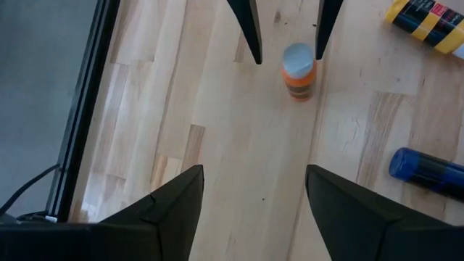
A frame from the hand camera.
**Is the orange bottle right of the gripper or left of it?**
right

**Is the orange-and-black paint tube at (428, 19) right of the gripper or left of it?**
right

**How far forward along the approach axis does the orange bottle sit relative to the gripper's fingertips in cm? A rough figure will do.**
~11cm

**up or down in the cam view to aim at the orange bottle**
up

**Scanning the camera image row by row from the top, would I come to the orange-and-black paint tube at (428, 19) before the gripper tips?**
yes

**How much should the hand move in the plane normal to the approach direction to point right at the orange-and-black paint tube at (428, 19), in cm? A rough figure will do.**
right: 19cm, up: 8cm

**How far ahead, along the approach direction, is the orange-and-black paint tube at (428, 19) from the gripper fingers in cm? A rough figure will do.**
~16cm

